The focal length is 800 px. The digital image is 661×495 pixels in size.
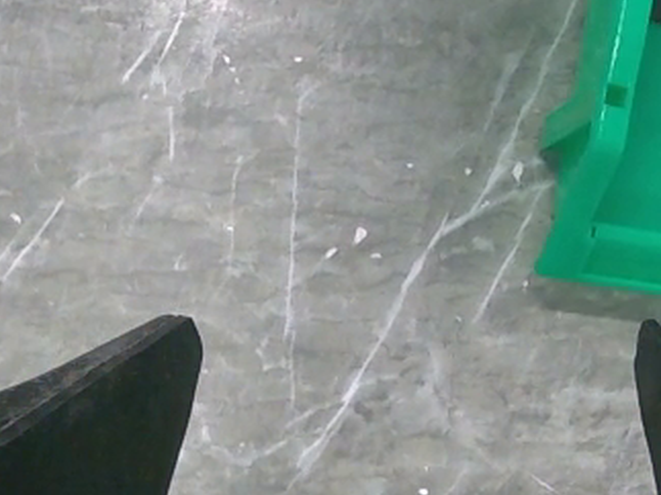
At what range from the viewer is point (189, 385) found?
152mm

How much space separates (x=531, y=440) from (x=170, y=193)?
0.168 m

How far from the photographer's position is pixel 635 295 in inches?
12.21

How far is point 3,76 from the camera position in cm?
31.5

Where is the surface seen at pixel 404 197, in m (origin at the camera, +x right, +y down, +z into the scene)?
(0.029, -0.019, 0.312)

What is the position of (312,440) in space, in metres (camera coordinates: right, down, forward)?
(-0.006, 0.074, 0.309)

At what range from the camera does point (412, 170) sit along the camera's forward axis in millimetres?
312

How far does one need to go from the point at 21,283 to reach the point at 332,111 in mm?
131

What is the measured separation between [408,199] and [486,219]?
0.032 meters

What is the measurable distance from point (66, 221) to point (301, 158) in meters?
0.090

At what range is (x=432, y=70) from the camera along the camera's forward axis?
1.029ft

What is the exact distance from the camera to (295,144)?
313 mm

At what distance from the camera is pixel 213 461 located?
309 millimetres

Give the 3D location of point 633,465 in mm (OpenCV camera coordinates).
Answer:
(121, 88, 307)

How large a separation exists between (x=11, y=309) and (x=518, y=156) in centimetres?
19.9

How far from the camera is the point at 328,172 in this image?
313 millimetres

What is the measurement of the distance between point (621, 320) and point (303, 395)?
12.9 cm

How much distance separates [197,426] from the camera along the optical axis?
31.0 cm
